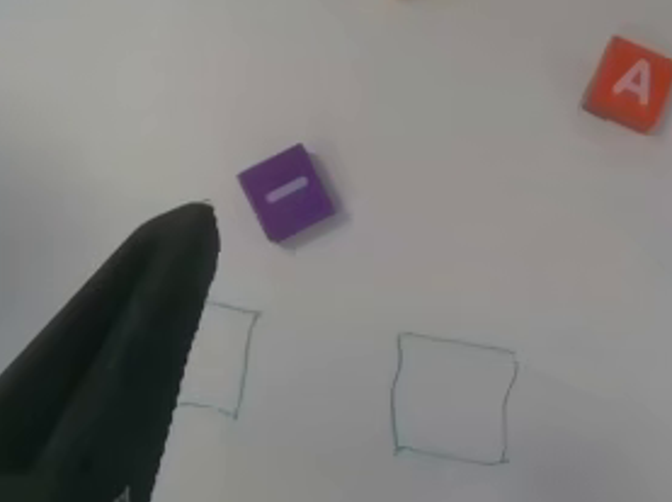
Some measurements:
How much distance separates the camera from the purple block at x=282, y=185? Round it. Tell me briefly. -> Roughly 12 inches.
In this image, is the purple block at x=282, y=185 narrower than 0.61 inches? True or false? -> false
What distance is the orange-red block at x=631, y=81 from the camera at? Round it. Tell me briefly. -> Depth: 13 inches.
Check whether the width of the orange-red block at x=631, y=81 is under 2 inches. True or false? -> true
